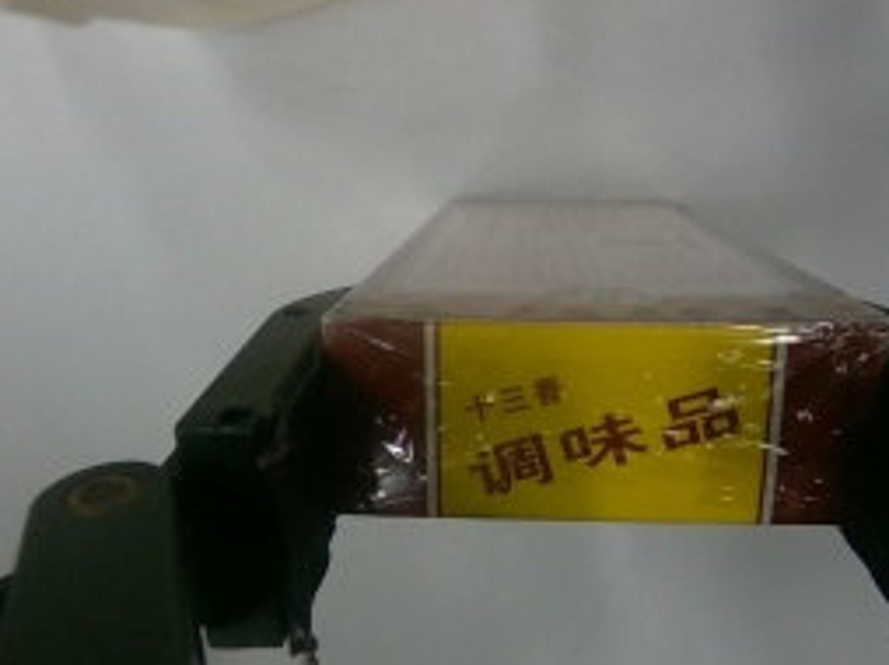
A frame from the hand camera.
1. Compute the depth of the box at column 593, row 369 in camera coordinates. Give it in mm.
68 mm, roughly.
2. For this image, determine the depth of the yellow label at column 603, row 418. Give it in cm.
It's about 6.9 cm away.
